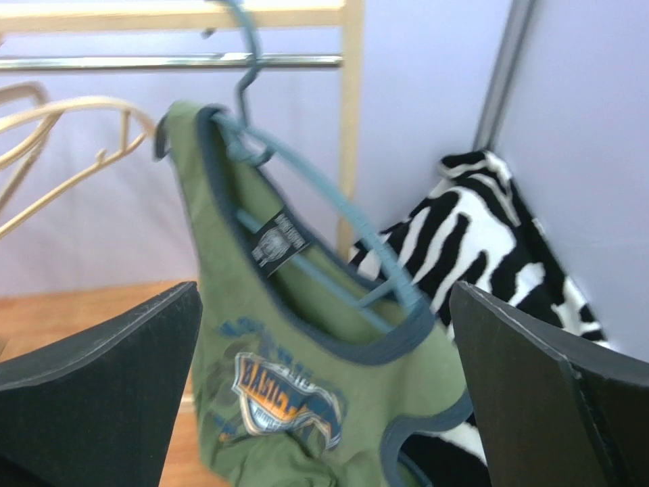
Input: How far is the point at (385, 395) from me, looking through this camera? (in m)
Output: 0.301 m
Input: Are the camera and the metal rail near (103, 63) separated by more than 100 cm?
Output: no
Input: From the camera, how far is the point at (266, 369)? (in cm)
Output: 53.1 cm
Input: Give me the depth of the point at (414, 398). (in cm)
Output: 27.2 cm
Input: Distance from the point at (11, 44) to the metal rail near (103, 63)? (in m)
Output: 0.103 m
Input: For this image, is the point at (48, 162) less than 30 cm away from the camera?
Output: no
